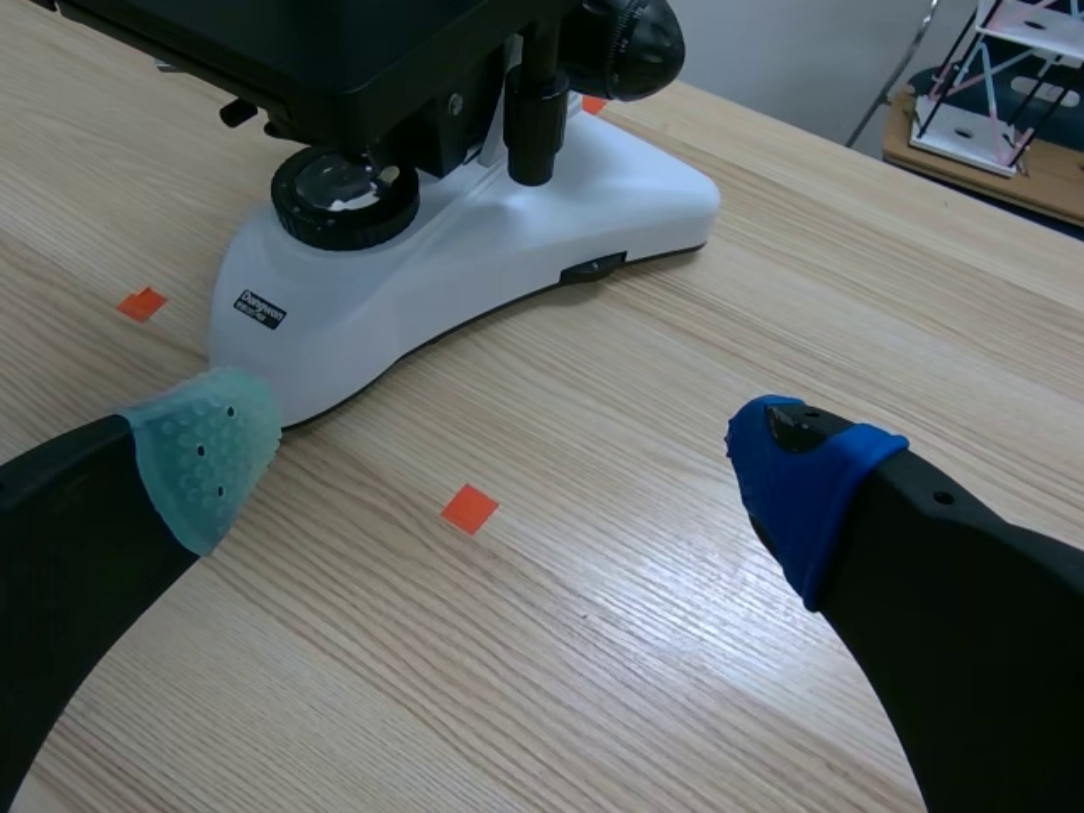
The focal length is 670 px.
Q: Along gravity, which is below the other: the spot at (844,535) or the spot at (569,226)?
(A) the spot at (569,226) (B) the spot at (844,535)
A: A
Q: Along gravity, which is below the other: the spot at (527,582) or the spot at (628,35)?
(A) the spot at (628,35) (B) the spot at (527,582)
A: B
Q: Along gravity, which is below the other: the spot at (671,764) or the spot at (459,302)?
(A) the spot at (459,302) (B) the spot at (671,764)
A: B
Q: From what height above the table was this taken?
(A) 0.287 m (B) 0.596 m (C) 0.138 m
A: A
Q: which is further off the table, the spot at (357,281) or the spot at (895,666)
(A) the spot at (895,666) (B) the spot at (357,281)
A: A
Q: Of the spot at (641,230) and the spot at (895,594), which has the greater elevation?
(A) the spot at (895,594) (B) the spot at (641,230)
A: A
